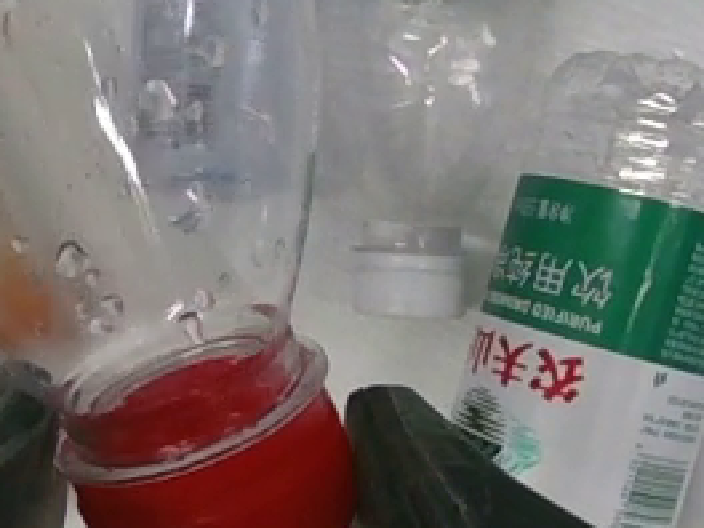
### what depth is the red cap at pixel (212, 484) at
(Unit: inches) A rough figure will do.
The depth is 5 in.

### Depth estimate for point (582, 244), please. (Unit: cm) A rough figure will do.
Its depth is about 29 cm.

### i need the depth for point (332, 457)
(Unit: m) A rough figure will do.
Roughly 0.13 m.

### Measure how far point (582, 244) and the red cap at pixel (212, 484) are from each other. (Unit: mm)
approx 184 mm

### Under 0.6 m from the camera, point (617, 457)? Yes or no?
yes

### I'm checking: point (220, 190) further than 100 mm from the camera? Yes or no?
yes

